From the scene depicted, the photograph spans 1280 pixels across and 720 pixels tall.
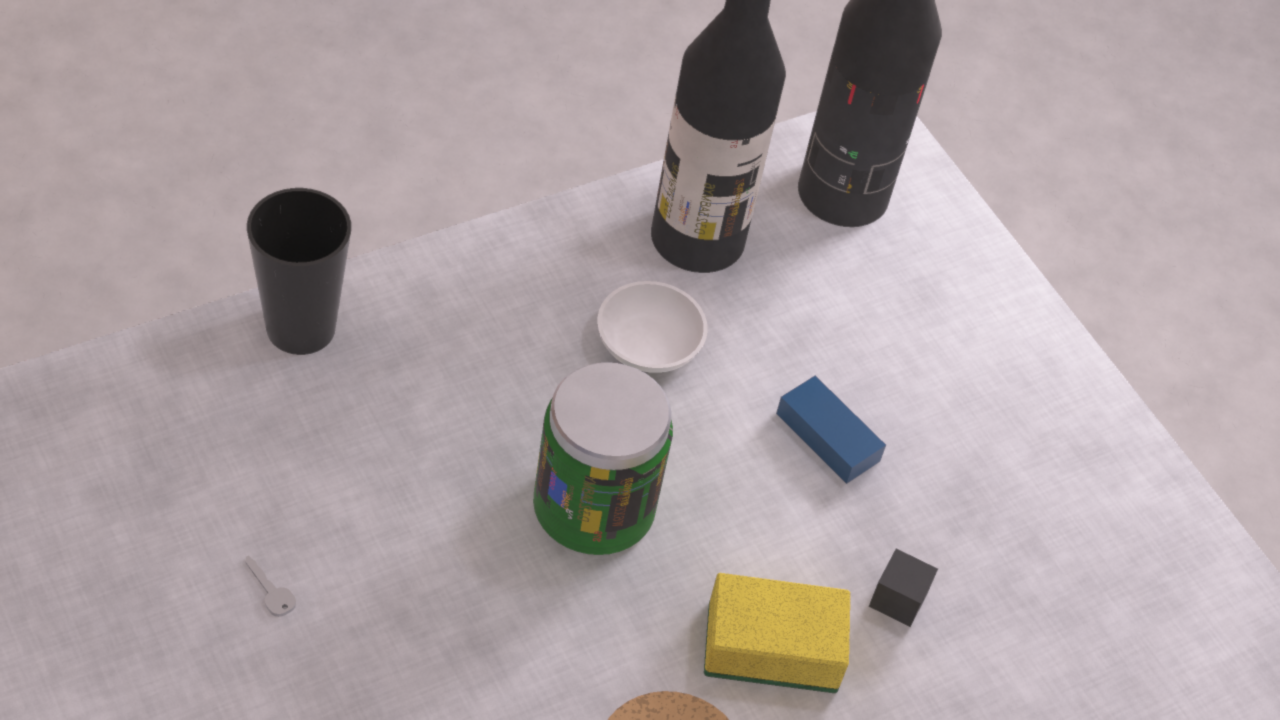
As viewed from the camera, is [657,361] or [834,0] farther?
[834,0]

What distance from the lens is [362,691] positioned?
4.520 ft

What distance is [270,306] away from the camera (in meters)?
1.50

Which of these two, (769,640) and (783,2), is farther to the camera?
(783,2)

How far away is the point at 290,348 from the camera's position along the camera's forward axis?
1.53 meters

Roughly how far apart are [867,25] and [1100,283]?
1114mm

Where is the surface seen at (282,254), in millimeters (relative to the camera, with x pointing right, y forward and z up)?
(-261, 1524, 77)

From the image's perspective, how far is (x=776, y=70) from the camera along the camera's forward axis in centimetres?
149.2

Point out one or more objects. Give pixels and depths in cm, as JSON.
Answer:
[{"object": "sponge", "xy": [777, 633], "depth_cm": 139.5}, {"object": "cube", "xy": [903, 587], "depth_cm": 143.8}]

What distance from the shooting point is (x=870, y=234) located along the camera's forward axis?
1679mm

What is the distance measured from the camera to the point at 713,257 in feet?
5.32

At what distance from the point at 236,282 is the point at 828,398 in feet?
3.46

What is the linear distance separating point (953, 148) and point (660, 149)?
0.38 metres

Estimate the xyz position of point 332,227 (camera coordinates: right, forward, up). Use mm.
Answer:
(-221, 1499, 95)

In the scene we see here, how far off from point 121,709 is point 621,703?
32.6cm

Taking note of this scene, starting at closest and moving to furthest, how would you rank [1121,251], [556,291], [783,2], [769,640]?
[769,640]
[556,291]
[1121,251]
[783,2]

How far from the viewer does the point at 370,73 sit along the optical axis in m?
2.63

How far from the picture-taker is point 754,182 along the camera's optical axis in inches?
61.84
